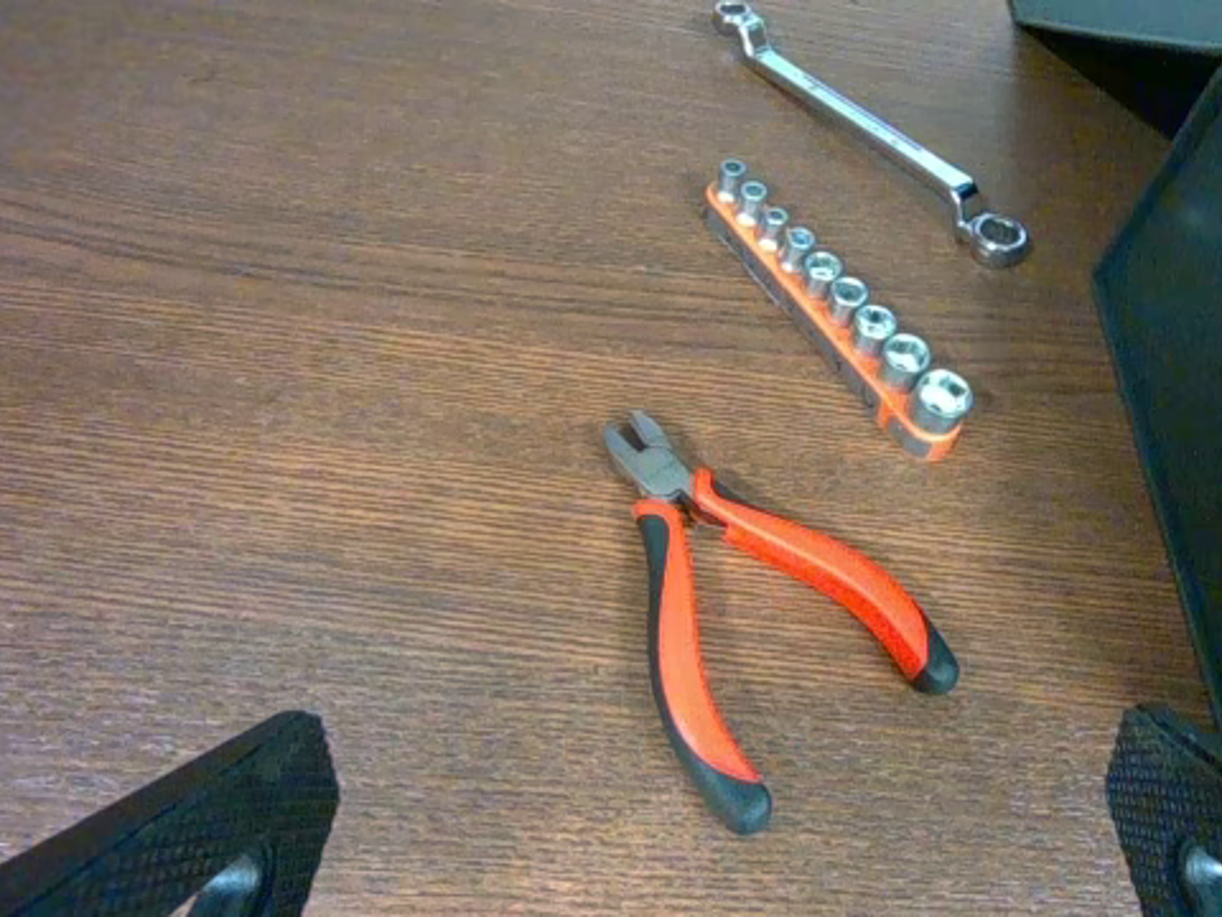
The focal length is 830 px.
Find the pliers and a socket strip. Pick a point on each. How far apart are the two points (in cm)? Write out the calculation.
Pliers: at (683, 492), depth ≈ 21.5 cm
Socket strip: at (915, 396), depth ≈ 23.1 cm
Offset across the image ≈ 6.9 cm
Depth offset = 23.1 - 21.5 = 1.6 cm
Straight-line distance = √(offset across the image² + depth offset²) = √(6.9² + 1.6²) = 7.1 cm
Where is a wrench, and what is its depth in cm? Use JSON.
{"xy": [994, 233], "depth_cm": 29.0}
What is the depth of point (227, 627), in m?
0.194
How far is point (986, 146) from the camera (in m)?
0.329
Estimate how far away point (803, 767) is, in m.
0.192
